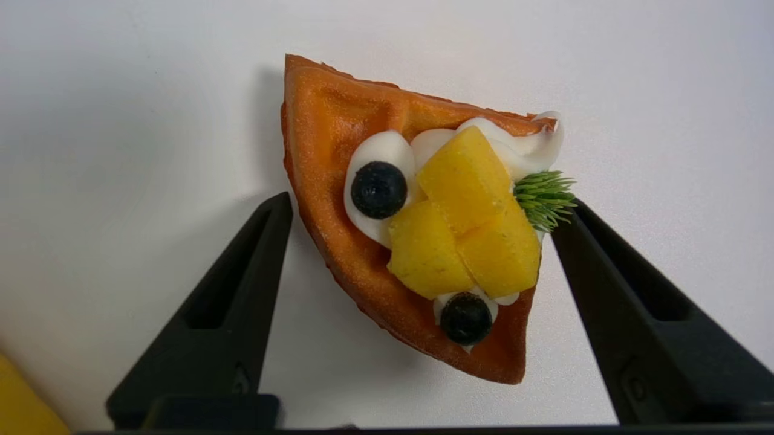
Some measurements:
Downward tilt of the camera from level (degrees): 81 deg
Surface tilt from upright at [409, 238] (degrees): 56 deg
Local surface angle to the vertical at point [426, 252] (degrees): 72 deg
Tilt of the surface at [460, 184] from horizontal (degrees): 24 deg
